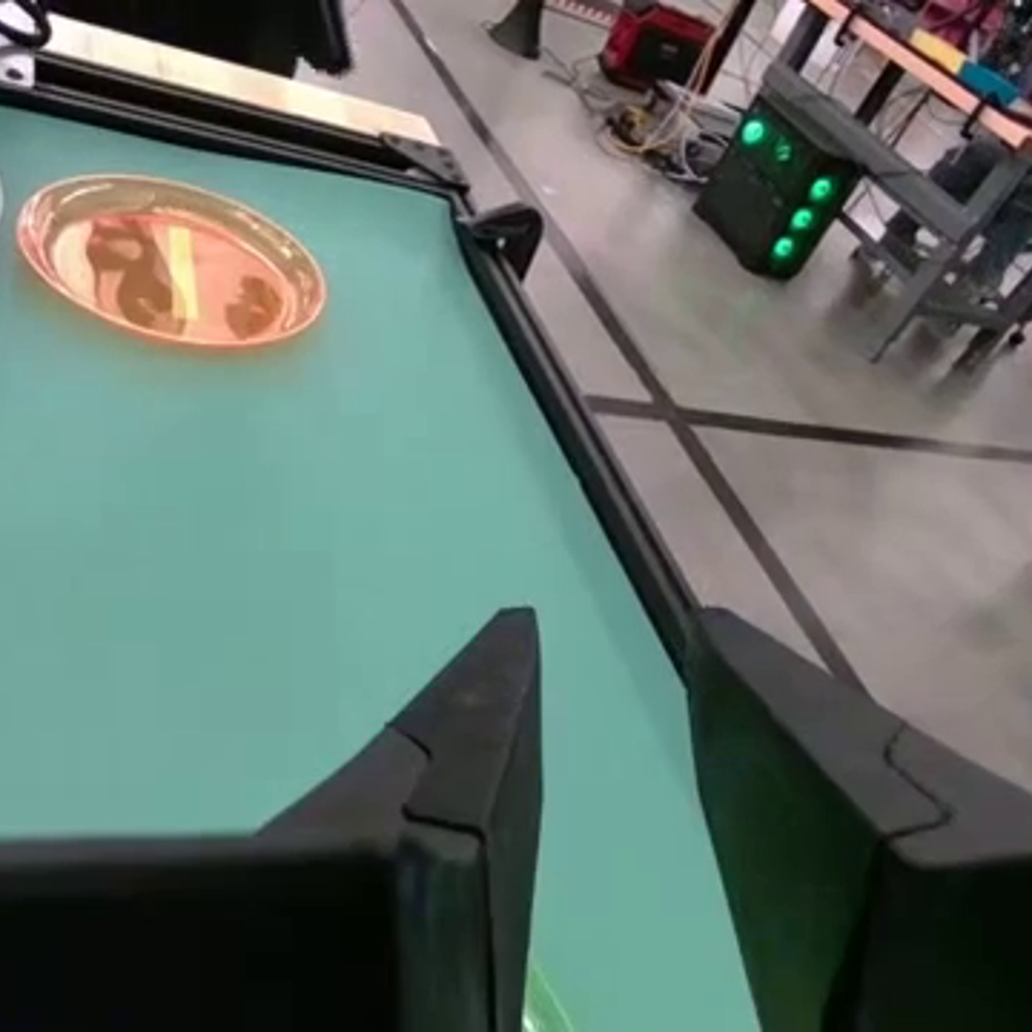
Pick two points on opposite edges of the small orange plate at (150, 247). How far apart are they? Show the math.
True size ≈ 16.0 cm
Edge pixels: (21, 213), (320, 312)
Size in pixels = sqrt((320 - 21)^2 + (312 - 213)^2) = 315 px
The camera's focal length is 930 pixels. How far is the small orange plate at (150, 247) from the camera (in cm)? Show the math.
Depth = focal length * true size / size in pixels = 930 * 16.0 / 315 = 47.2 cm
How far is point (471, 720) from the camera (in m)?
0.076
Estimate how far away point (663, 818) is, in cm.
37.6
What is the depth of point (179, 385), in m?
0.445
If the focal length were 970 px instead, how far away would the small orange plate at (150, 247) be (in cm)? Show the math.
Depth = focal length * true size / size in pixels = 970 * 16.0 / 315 = 49.3 cm
